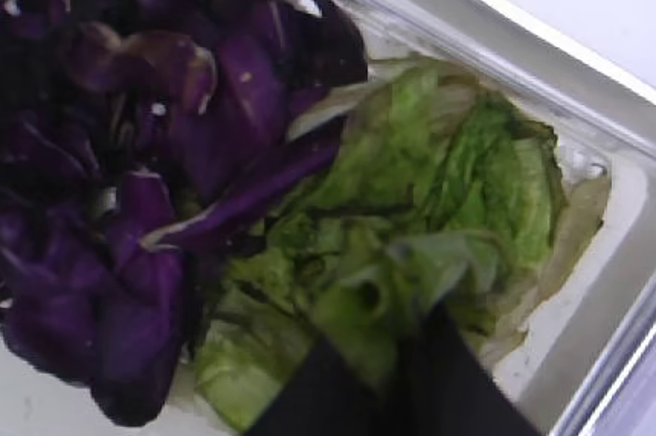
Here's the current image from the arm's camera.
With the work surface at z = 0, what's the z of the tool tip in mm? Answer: roughly 94mm
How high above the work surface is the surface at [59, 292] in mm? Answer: roughly 21mm
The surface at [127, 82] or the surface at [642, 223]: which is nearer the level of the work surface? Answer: the surface at [642, 223]
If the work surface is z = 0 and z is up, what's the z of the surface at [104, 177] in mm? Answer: roughly 23mm
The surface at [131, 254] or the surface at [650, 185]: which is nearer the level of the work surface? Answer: the surface at [650, 185]
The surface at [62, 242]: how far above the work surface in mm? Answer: roughly 21mm
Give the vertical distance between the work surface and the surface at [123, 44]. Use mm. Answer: roughly 30mm
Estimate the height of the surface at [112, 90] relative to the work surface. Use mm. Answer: roughly 26mm
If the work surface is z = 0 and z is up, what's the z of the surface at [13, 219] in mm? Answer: roughly 31mm
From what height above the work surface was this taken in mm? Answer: roughly 207mm
